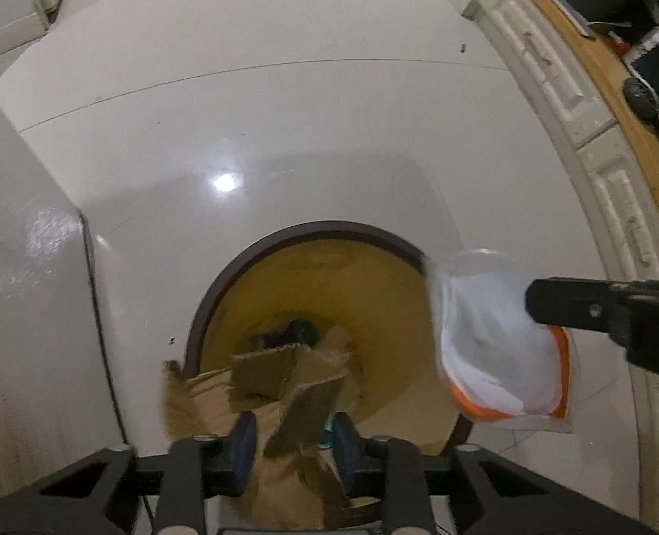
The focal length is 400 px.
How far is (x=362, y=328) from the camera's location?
50.2cm

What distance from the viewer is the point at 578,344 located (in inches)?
27.34

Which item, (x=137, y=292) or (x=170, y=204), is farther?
(x=170, y=204)

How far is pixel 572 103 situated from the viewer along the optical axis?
731 millimetres

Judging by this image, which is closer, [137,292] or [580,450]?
[137,292]

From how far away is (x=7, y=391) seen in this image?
0.189 meters

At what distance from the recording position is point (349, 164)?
667 millimetres

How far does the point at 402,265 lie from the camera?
357 mm

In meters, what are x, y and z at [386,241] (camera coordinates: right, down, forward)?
(0.050, -0.023, 0.340)

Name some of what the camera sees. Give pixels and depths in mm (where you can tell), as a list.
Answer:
- round bin (211,309): 290 mm
- white cabinet (555,66): 734 mm
- clear plastic pouch (502,341)

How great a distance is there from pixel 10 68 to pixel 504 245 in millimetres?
1110

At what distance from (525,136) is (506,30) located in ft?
1.037

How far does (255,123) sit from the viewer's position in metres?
0.651

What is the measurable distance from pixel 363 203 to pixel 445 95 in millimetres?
365

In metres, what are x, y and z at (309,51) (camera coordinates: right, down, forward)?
(-0.031, -0.454, 0.734)

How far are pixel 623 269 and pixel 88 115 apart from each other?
3.705ft

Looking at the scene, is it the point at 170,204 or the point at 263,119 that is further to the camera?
the point at 263,119

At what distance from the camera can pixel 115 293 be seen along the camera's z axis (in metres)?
0.517
